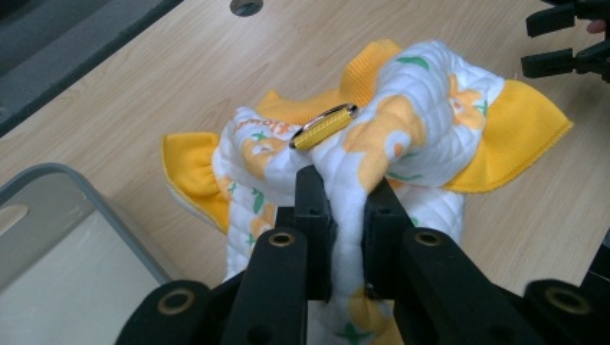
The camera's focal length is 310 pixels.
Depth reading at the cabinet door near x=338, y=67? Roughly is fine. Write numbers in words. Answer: can't see any cabinet door
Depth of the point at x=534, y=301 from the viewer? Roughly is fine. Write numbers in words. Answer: six centimetres
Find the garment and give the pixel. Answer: x=403, y=137
